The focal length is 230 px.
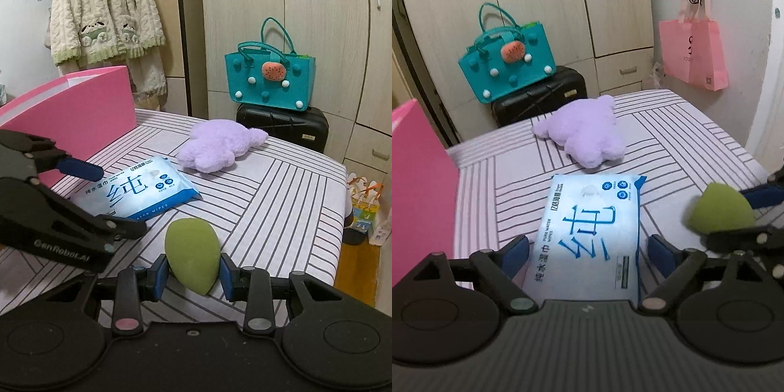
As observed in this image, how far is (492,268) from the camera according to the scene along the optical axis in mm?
84

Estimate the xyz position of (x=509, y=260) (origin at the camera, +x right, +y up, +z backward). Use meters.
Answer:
(-0.042, -0.035, -0.112)

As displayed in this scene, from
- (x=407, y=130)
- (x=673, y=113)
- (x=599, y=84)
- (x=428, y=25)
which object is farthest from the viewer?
(x=599, y=84)

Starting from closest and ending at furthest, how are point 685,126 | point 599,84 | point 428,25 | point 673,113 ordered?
point 685,126, point 673,113, point 428,25, point 599,84

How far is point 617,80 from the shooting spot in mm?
999

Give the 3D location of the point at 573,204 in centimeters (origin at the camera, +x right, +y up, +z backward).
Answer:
(-1.0, -0.6, -16.9)

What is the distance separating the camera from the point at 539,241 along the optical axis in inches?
6.11

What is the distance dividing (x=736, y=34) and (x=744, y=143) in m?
0.401

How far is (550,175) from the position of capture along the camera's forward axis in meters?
0.215

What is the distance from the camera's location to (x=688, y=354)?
1.41 inches

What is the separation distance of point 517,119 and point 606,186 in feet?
2.109

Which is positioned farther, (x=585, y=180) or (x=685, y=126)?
(x=685, y=126)

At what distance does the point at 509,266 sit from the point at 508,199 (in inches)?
3.99

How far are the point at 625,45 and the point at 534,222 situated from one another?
102.3cm

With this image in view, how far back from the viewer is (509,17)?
1.914 ft

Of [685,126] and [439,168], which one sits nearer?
[439,168]

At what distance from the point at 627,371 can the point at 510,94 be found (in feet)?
2.574

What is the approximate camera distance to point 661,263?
0.122 m

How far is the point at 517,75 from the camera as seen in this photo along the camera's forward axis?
0.637 metres

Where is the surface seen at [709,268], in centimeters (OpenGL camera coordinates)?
(5.2, -3.2, -8.4)

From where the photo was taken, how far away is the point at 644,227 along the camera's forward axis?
16.7 centimetres

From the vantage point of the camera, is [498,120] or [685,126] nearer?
[685,126]

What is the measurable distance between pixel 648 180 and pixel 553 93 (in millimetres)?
627
